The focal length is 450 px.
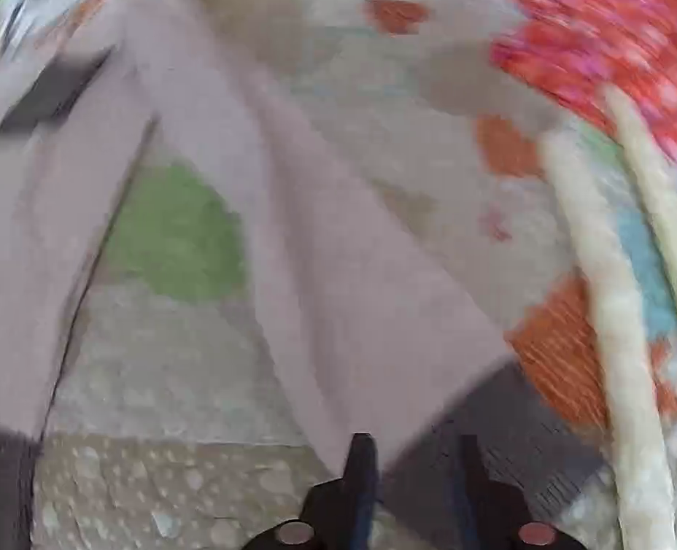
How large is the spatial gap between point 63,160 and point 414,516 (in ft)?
0.966

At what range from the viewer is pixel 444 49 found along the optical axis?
31.7 cm

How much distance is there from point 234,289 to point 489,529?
16.9 cm

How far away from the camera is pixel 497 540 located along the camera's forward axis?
6.8 cm

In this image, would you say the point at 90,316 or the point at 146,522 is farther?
the point at 90,316

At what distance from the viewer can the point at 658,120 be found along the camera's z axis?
26.2 centimetres

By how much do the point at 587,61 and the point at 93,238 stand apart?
37.8cm

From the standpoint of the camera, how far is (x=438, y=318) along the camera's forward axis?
19.5 centimetres

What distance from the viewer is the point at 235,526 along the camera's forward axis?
160mm

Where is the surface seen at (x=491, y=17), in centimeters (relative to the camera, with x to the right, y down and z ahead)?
(12.7, -24.0, 34.5)

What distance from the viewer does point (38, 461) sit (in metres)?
0.174

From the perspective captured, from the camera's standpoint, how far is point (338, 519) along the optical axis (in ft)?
0.260

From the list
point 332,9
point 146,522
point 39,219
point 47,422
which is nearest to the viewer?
point 146,522

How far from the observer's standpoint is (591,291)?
19.5 cm

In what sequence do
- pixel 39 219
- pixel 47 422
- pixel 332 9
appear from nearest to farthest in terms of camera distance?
pixel 47 422 < pixel 39 219 < pixel 332 9

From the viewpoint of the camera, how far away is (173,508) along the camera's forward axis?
164 millimetres

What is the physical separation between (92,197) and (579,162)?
0.290 m

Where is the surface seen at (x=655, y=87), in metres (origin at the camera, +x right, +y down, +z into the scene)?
(0.236, -0.157, 0.264)

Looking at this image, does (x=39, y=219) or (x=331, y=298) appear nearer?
(x=331, y=298)

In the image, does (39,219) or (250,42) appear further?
(250,42)

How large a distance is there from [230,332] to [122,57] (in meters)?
0.256

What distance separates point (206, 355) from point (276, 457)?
0.057 metres

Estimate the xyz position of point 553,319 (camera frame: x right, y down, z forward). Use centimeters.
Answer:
(10.3, 2.0, 19.7)
